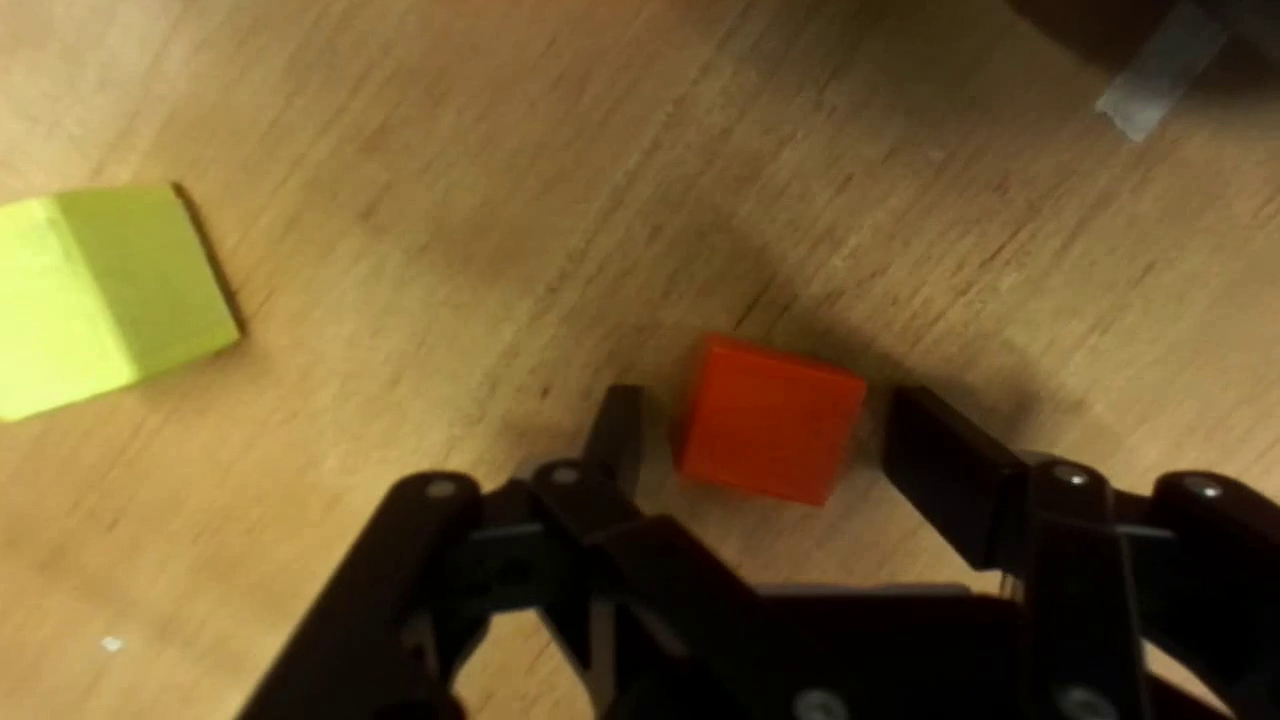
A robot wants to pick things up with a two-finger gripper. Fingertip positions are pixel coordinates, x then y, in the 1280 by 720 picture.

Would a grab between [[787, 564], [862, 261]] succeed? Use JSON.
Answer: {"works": true}

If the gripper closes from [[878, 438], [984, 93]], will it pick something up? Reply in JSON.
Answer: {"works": false, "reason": "slips"}

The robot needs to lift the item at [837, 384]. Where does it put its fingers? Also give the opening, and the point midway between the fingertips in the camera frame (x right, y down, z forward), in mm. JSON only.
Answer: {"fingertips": [[708, 551], [819, 248]], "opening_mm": 71, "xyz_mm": [25, 9, 156]}

